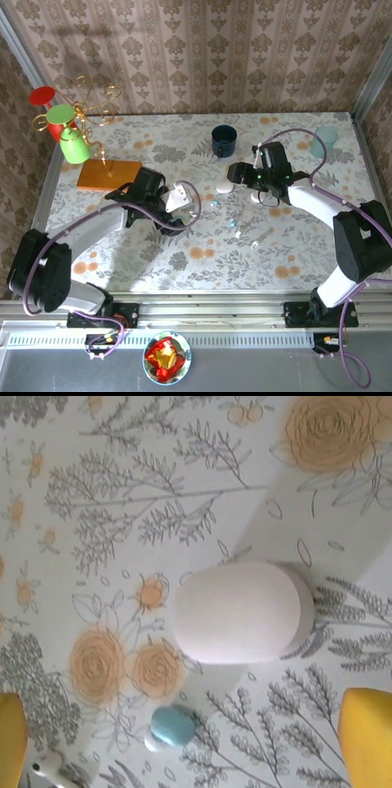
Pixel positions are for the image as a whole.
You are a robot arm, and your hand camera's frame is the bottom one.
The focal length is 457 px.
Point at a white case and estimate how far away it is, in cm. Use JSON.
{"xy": [244, 612], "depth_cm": 17.9}
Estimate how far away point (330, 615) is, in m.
0.186
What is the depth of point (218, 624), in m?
0.185
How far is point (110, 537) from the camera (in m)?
0.262
